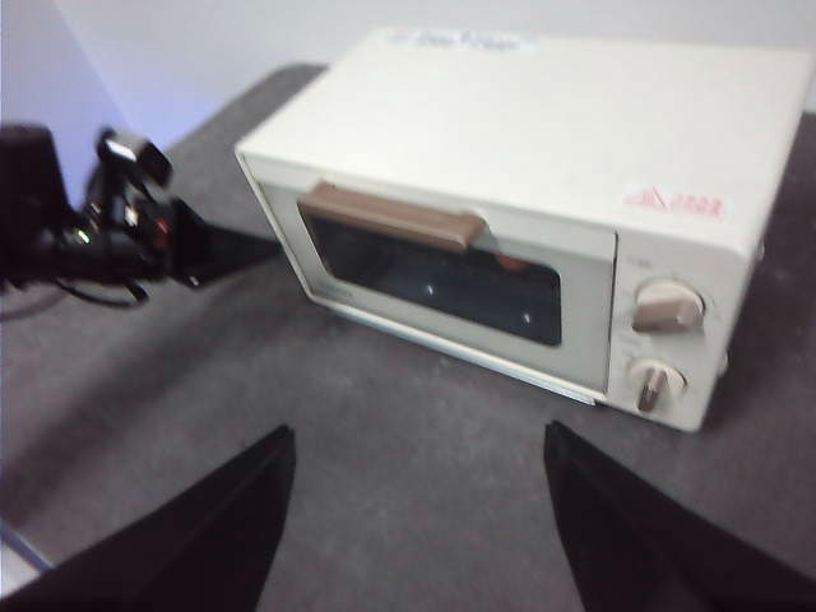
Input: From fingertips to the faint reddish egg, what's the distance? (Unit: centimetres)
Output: 27 centimeters
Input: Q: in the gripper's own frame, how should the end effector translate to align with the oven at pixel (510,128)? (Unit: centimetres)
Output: 6 centimeters to the right; 4 centimeters up
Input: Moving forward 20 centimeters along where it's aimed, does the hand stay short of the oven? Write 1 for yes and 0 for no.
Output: 1
